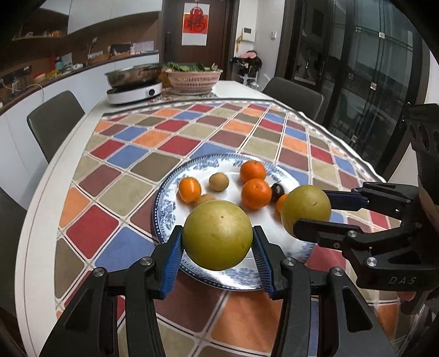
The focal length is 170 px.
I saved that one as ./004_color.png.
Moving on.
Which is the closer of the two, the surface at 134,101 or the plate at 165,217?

The plate at 165,217.

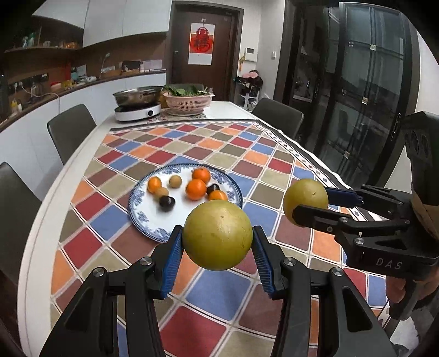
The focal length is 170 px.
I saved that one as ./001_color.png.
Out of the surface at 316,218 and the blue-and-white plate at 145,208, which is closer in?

The surface at 316,218.

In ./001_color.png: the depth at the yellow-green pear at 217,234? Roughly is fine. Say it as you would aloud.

Nine centimetres.

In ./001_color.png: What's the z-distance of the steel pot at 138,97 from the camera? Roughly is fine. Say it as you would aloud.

Sixty-three centimetres.

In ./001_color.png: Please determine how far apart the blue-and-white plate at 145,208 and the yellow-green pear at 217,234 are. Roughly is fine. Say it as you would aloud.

Twenty-four centimetres.

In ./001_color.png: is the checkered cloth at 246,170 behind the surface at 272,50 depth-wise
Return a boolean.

False

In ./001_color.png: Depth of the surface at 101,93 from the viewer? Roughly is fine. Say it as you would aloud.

One hundred thirty-four centimetres.

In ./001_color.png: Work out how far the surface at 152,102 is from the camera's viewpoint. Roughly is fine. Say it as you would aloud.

Seventy centimetres.

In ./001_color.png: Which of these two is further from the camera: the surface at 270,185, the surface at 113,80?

The surface at 113,80.

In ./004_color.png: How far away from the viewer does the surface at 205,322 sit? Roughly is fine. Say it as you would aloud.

Twelve centimetres.

